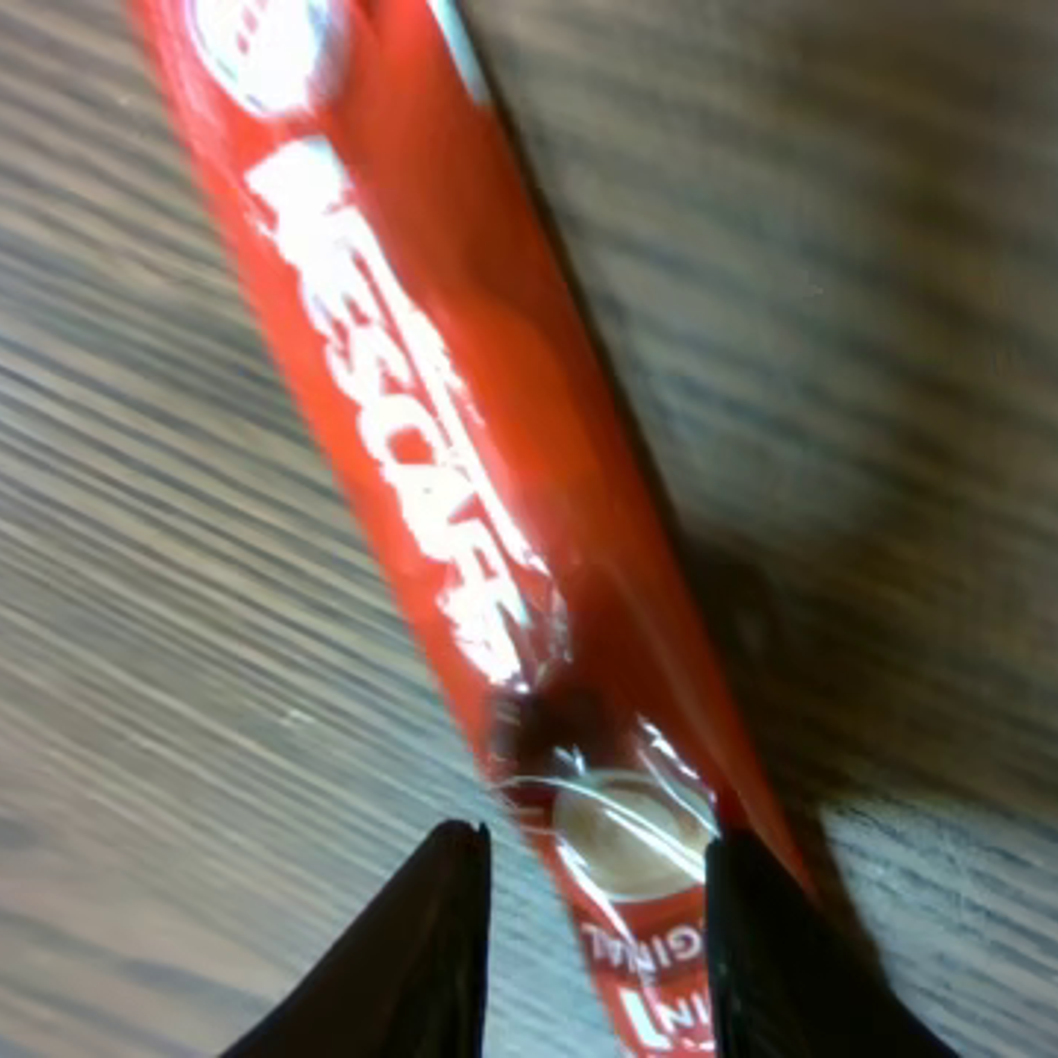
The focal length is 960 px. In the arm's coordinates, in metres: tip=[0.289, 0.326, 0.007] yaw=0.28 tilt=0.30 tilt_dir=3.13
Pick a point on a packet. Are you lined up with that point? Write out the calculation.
Packet: at (330, 89)
Going straight down, the gripper lands at: (623, 833)
Gap right in the picture ≈ -0.026 m
Gap up in the picture ≈ 0.073 m
Picture right, in the arm's axes = (cos(yaw), sin(yaw)) = (cos(0.28), sin(0.28)) = (0.961, 0.276)
Picture up, in the arm's axes = (-sin(yaw), cos(yaw)) = (-0.276, 0.961)
Move = gap right · picture right + gap up · picture up = -0.026 · (0.961, 0.276) + 0.073 · (-0.276, 0.961) = (-0.045, 0.063) m
Goal = tip + move = (0.289, 0.326) + (-0.045, 0.063) = (0.244, 0.389) m
Length of the move = √((-0.045)² + 0.063²) = 0.077 m
Lined up (within 0.02 m)? 0.077 ≥ 0.02, so no
